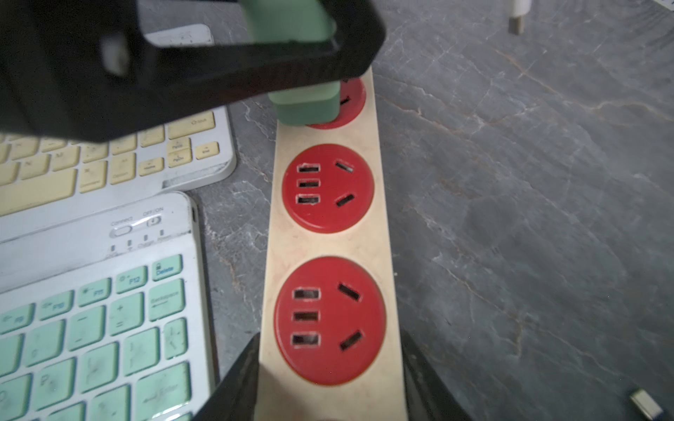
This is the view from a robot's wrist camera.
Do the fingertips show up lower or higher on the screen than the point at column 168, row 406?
higher
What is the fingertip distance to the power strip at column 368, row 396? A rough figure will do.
1 inch
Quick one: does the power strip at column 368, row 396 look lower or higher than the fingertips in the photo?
lower
